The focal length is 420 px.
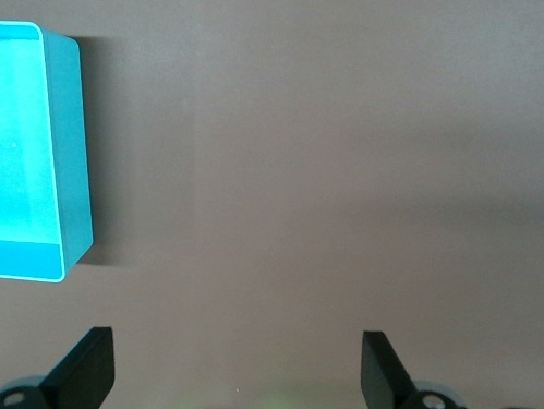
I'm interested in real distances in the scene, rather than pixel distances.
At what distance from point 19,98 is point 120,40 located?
173 mm

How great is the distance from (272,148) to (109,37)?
264mm

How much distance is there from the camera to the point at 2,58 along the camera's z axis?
570mm

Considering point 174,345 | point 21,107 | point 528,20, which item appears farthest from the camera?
point 174,345

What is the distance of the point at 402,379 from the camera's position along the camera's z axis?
119 millimetres

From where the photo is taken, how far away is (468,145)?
56.6 cm

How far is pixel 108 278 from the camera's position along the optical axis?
65.6 cm

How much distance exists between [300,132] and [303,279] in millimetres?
219

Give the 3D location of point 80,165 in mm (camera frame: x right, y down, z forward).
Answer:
(-265, -54, 577)

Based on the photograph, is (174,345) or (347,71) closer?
(347,71)

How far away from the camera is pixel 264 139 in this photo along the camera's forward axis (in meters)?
0.581

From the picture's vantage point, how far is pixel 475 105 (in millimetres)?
551

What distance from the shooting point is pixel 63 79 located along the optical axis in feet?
1.701

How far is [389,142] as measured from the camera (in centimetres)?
57.1

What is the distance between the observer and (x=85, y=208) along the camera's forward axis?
60.0 cm

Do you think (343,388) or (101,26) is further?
(343,388)

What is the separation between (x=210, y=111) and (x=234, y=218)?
0.156 m

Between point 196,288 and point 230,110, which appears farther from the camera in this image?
point 196,288

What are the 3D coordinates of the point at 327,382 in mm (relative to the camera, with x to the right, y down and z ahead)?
(89, 285, 683)

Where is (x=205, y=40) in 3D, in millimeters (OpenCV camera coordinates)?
(-88, -216, 549)

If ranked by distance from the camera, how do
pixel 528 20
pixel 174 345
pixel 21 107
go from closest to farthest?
pixel 528 20 → pixel 21 107 → pixel 174 345

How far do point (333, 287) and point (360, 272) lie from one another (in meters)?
0.047

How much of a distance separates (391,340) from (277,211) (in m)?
0.271
